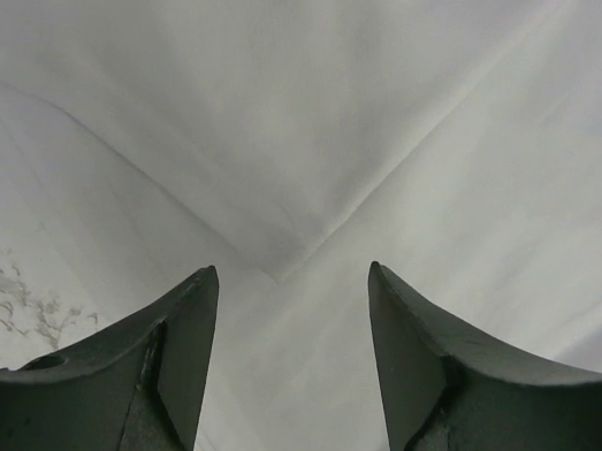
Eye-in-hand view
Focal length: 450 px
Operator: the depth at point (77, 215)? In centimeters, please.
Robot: I'd say 16.1 cm.
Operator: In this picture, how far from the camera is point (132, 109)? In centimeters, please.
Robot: Maybe 15.2 cm.
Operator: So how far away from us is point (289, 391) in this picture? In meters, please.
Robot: Close to 0.208 m.
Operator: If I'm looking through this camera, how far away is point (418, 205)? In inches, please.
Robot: 7.4 in from the camera.
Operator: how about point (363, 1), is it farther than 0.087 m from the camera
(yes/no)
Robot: yes
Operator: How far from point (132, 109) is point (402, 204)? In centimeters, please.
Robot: roughly 10.9 cm
